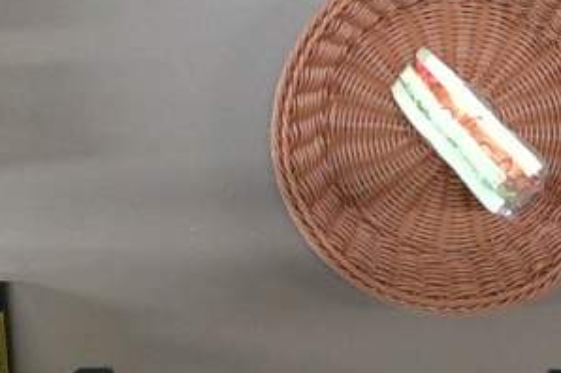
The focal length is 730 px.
If the camera can't move and both are equally far away, which of the sandwich or the round reddish-brown wicker basket at (349, 178) would need a more wide-angle setting to fill the picture? -> the round reddish-brown wicker basket
To push the sandwich off the farther of the photo's left and right edges, which side of it do I poke, right or left? -> right
